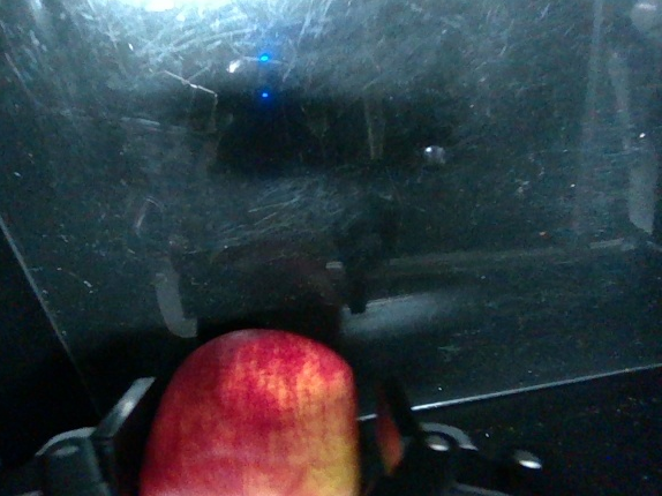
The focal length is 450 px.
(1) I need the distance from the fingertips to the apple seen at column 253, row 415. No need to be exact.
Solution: 3 cm
